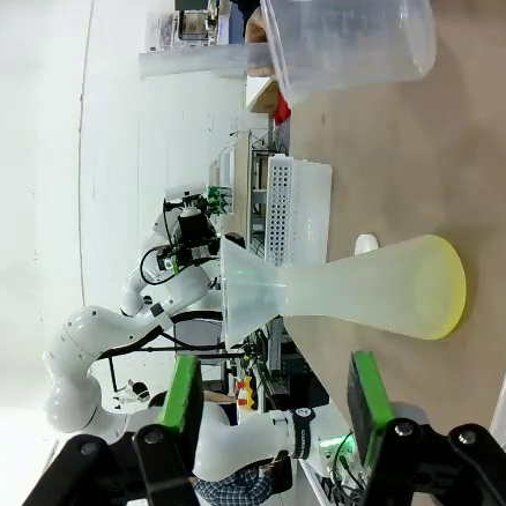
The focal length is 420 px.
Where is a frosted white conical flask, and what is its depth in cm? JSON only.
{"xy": [403, 288], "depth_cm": 35.2}
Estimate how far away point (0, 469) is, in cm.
281.0
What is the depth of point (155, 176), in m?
4.259
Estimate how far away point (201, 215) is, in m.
0.741
